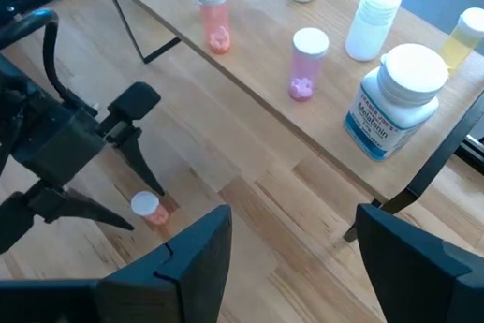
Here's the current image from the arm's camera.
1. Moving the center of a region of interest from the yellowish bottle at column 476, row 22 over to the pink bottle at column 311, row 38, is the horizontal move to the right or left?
left
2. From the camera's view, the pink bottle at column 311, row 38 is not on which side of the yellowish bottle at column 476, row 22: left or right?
right
